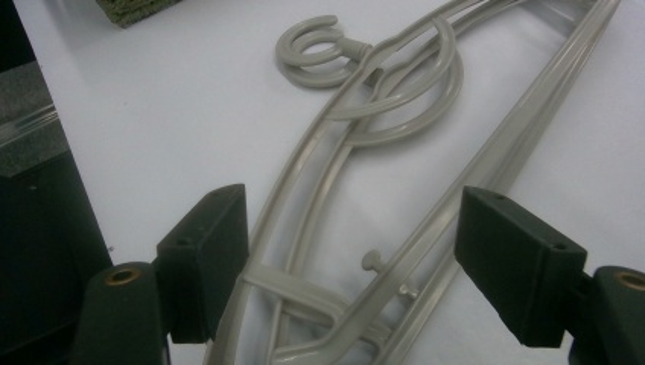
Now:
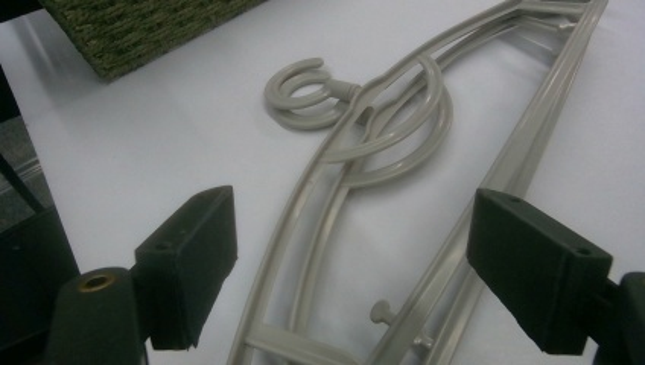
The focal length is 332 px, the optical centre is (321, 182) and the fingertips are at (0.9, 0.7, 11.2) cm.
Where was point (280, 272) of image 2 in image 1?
[280, 221]
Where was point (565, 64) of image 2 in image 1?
[583, 35]
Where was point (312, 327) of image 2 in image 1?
[307, 270]
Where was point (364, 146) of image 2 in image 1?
[371, 106]
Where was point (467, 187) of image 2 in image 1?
[467, 154]
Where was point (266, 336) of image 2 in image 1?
[264, 275]
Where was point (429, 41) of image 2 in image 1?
[447, 4]
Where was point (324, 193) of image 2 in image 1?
[327, 150]
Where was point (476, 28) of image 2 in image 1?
out of view
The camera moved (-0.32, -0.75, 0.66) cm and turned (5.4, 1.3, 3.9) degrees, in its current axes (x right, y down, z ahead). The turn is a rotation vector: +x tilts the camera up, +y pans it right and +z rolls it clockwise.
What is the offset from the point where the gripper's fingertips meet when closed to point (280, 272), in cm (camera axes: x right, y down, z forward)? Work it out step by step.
In image 1: (280, 221)
Lens distortion: small
Corrected for the turn = (280, 221) rotated by (-5.4, -1.3, -3.9) degrees = (275, 256)
Shift in y = 256 - 272 = -16 px
Pixels from centre = 256 - 182 = 74 px
Depth = (focal length * move down - pixels from centre * move ahead) / shift = (332 * (-0.75) - 74 * 0.66) / (-16) = (-249 - 48.84) / (-16) = -297.84 / (-16) = 18.6 cm
Right of the camera = (x - centre x) * depth / focal length = (280 - 321) * 18.6 / 332 = -2.3 cm
Down from the camera = (y - centre y) * depth / focal length = (272 - 182) * 18.6 / 332 = 5.0 cm
From the fingertips = (right, down, depth) - fingertips = (-2.3, 5.0, 18.6) - (0.9, 0.7, 11.2) = (-3.2, 4.3, 7.4) cm
Would closing now pinch that exact spot? no
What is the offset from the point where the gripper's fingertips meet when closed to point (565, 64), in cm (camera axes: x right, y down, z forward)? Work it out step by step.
In image 1: (583, 35)
Lens distortion: small
Corrected for the turn = (583, 35) rotated by (-5.4, -1.3, -3.9) degrees = (553, 57)
Shift in x = 553 - 565 = -12 px
Pixels from centre = 553 - 321 = 232 px
Depth = (focal length * move right - pixels from centre * move ahead) / shift = (332 * (-0.32) - 232 * 0.66) / (-12) = (-106.24 - 153.12) / (-12) = -259.36 / (-12) = 21.6 cm
Right of the camera ≈ 16.0 cm
Down from the camera ≈ -7.8 cm
From the fingertips = (right, down, depth) - fingertips = (16.0, -7.8, 21.6) - (0.9, 0.7, 11.2) = (15.1, -8.5, 10.4) cm
Would closing now pinch that exact spot? no
